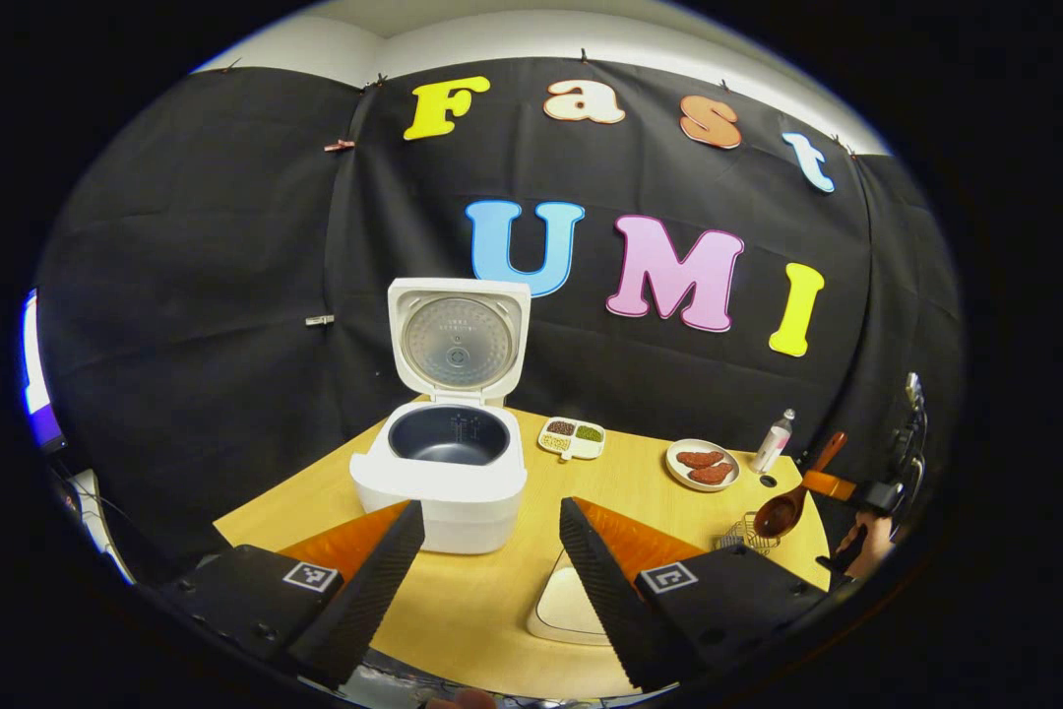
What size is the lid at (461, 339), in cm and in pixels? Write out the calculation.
Actual span ≈ 23.2 cm
Edges: (392, 339), (525, 339)
Span in the image = 525 - 392 = 133 px
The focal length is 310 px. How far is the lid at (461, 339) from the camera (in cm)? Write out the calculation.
Distance from the camera = focal length * actual span / span in the image = 310 * 23.2 / 133 = 54.1 cm
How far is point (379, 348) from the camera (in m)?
1.00
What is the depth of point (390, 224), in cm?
84.8
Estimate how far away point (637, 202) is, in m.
0.64
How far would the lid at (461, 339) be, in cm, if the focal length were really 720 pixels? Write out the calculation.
Distance from the camera = focal length * actual span / span in the image = 720 * 23.2 / 133 = 125.6 cm
